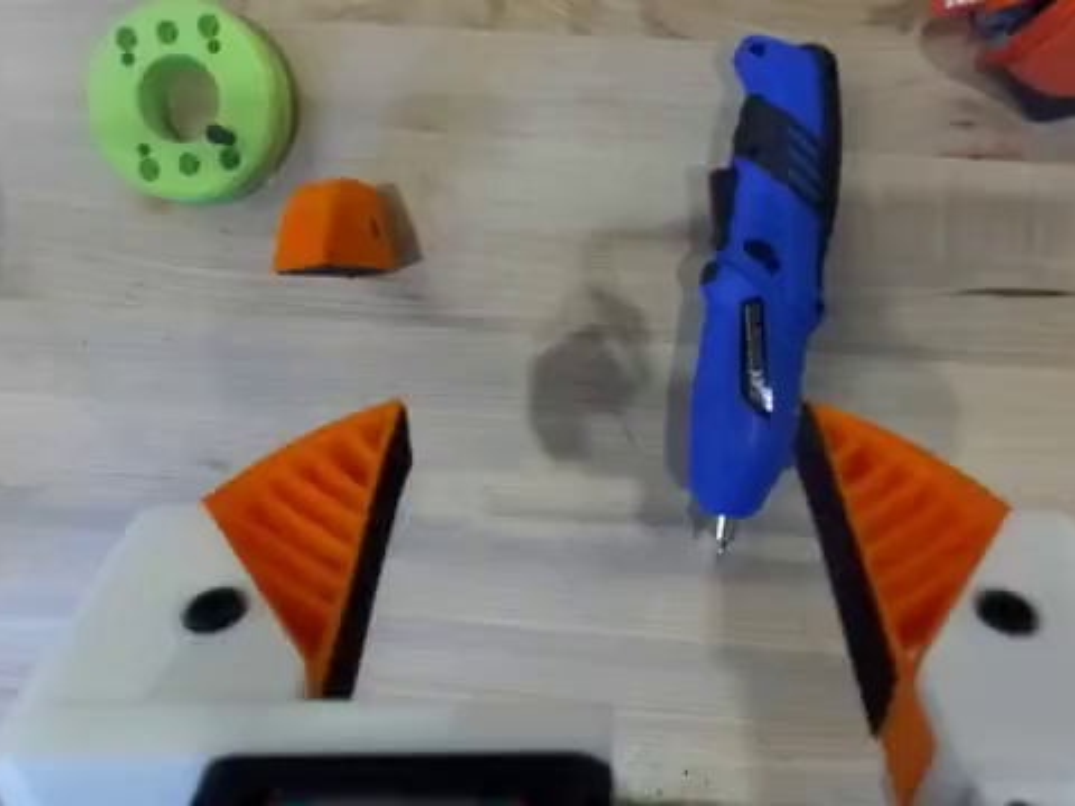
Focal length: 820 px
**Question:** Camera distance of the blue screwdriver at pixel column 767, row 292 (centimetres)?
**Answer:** about 33.8 centimetres

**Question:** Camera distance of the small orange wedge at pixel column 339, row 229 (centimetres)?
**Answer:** about 31.6 centimetres

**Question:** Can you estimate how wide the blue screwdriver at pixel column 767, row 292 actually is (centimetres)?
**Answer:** about 5.3 centimetres

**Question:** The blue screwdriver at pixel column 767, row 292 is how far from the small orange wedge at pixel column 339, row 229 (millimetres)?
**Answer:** about 172 millimetres

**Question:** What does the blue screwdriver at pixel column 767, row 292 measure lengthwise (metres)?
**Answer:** about 0.198 metres

